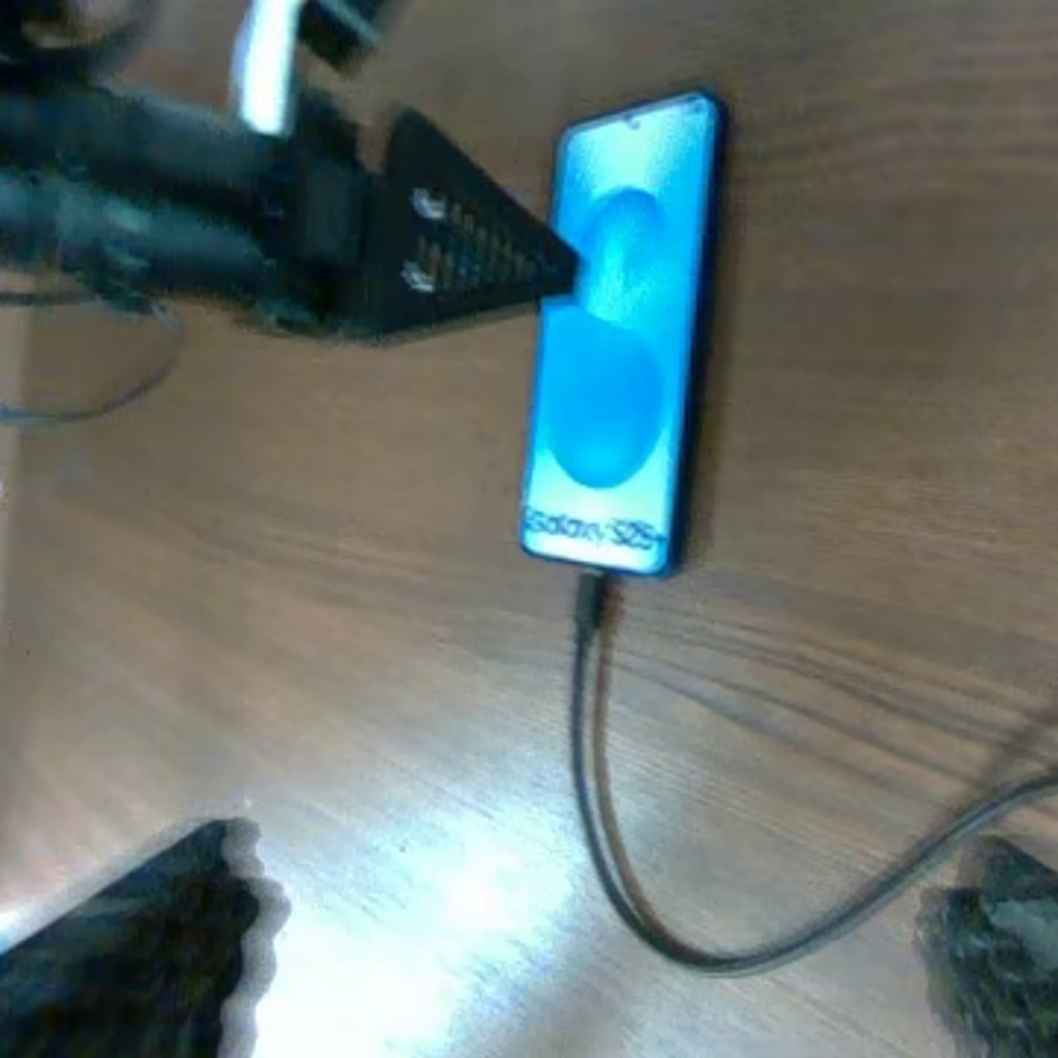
Please tell me how long the phone at (636, 160) is. No need to be exact. Tell me briefly.
Estimated 0.16 meters.

